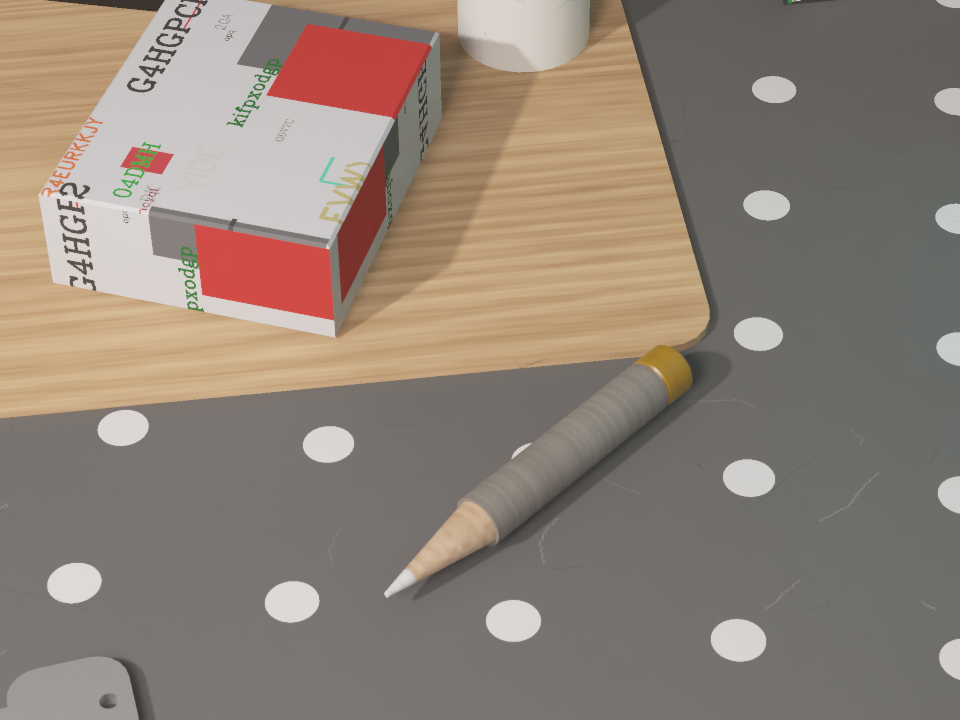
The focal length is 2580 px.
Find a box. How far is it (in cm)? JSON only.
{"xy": [245, 162], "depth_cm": 60.2}
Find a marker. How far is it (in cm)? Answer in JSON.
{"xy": [553, 462], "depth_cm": 55.7}
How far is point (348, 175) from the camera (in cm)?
59.8
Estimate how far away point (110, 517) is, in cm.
56.2
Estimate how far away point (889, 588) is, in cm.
54.5
